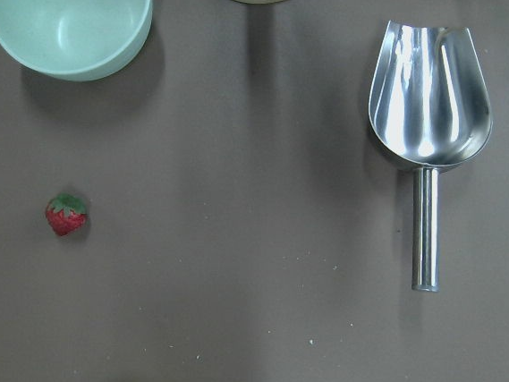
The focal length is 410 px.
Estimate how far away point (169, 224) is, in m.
0.366
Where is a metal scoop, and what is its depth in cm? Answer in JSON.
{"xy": [428, 103], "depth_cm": 35.0}
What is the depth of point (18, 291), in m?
0.365
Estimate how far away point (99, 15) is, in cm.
38.2
